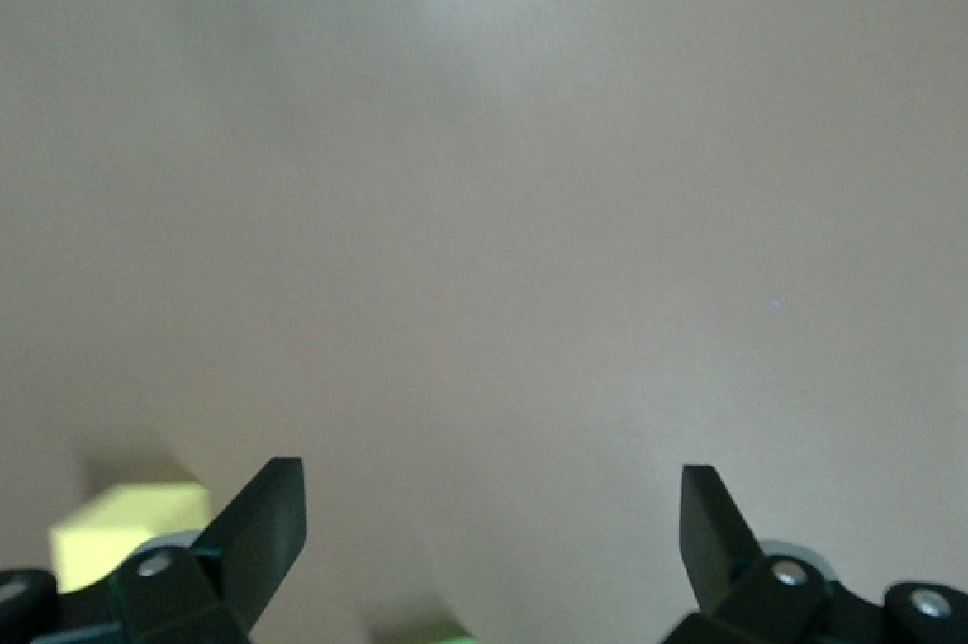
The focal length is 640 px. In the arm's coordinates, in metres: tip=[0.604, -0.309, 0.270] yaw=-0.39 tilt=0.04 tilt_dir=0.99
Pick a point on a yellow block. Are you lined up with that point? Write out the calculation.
Yellow block: at (96, 537)
Where the gripper would land: (516, 325)
Error right in the picture ≈ -0.258 m
Error up in the picture ≈ -0.116 m
Picture right, in the arm's axes = (cos(yaw), sin(yaw)) = (cos(-0.39), sin(-0.39)) = (0.925, -0.380)
Picture up, in the arm's axes = (-sin(yaw), cos(yaw)) = (0.380, 0.925)
Move = error right × picture right + error up × picture up = -0.258 × (0.925, -0.380) + (-0.116) × (0.380, 0.925) = (-0.283, -0.009) m
New position = tip + move = (0.604, -0.309) + (-0.283, -0.009) = (0.321, -0.318) m
Distance to move = √((-0.283)² + (-0.009)²) = 0.283 m
Lined up (within 0.02 m)? 0.283 ≥ 0.02, so no
